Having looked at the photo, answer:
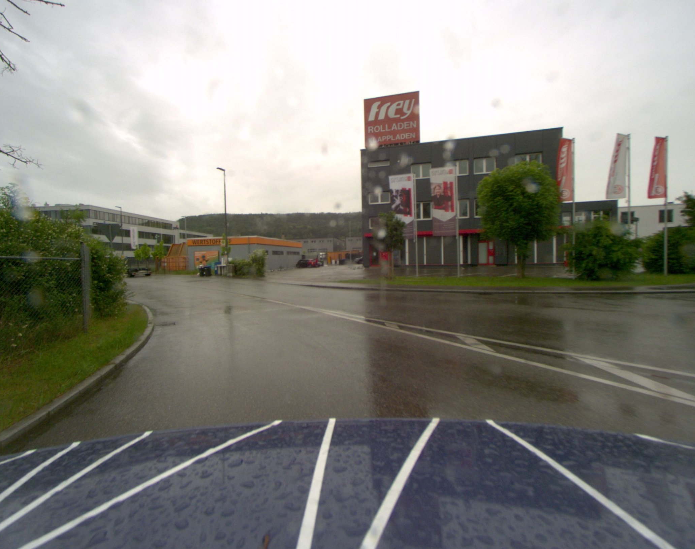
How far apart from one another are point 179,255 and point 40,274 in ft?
171

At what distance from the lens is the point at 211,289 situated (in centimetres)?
1880

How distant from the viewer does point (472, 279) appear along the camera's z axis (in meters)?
17.7

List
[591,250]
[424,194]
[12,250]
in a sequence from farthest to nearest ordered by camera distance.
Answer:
[424,194]
[591,250]
[12,250]

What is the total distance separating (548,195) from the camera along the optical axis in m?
14.4

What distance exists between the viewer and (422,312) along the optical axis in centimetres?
939

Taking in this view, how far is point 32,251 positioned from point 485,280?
17.9 meters

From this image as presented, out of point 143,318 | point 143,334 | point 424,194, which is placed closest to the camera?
point 143,334

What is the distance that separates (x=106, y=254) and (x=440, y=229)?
16.2m

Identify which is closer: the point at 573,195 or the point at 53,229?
the point at 53,229

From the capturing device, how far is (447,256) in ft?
96.9

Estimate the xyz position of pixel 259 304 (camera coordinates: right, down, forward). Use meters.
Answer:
(-3.51, 1.19, 11.95)

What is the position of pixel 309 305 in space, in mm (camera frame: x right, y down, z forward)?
(-1412, 1137, 11116)

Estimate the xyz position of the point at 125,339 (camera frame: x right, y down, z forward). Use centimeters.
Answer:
(-484, 141, 650)

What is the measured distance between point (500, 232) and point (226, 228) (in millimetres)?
23496

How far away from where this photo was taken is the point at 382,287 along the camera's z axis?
15059 millimetres

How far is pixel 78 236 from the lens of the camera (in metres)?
9.38

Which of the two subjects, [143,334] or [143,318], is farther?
[143,318]

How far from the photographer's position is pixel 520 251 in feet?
52.2

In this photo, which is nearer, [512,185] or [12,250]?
[12,250]

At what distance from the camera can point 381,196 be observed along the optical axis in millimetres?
31246

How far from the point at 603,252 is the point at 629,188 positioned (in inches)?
141

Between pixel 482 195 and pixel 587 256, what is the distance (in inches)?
220
